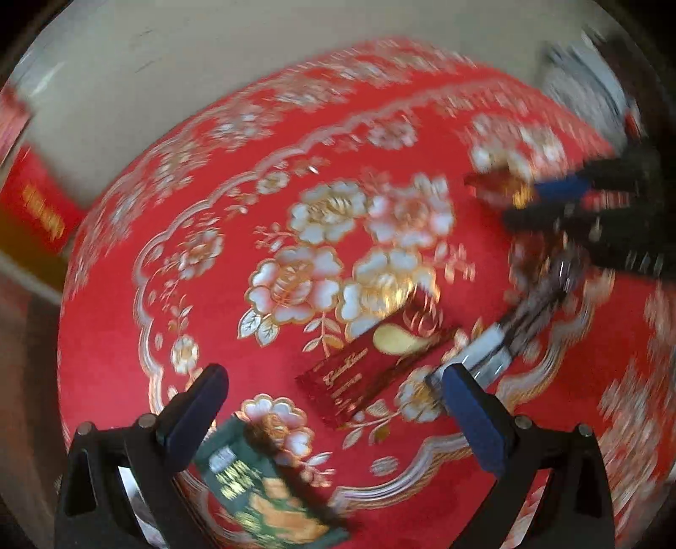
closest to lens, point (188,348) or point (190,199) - Point (188,348)
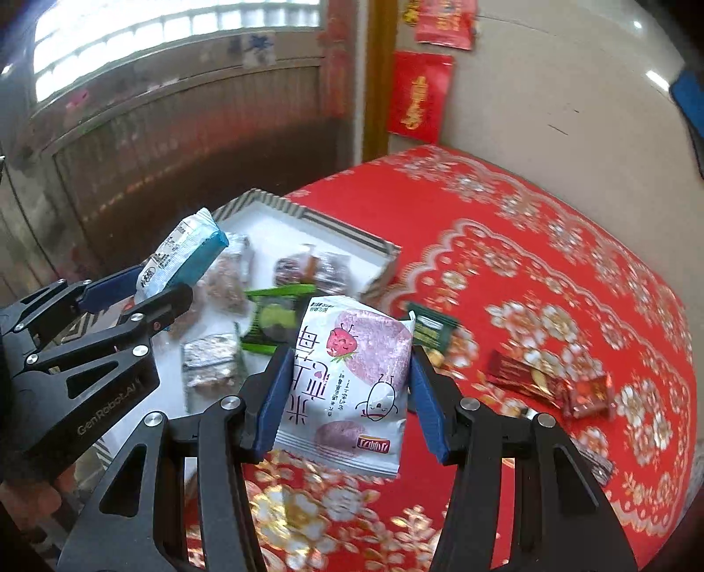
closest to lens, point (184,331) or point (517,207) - Point (184,331)
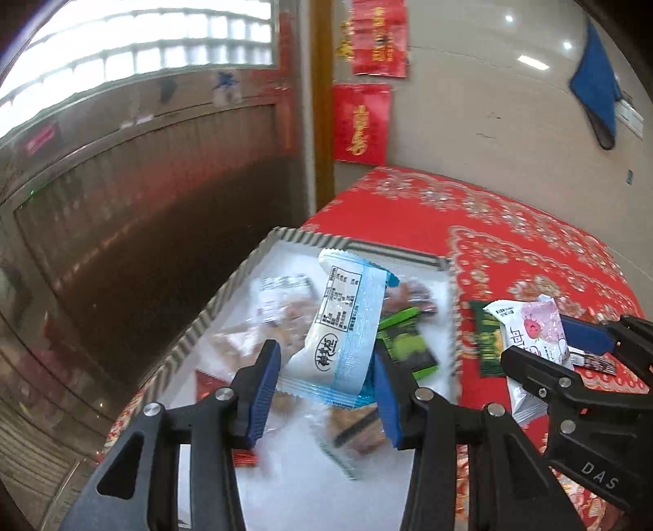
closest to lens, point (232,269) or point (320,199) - Point (232,269)
